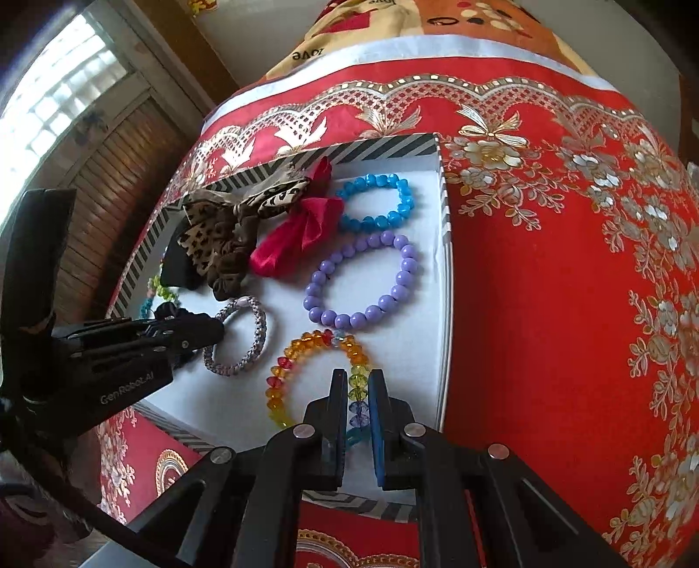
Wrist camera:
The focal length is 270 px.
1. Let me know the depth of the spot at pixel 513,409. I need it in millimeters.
110 mm
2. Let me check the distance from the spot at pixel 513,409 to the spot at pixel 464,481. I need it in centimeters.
6.7 cm
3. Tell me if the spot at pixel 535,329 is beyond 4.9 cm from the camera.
yes
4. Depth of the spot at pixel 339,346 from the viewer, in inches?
5.9 in
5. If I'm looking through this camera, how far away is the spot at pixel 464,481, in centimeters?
6.2 cm
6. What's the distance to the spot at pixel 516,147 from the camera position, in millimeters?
175 mm
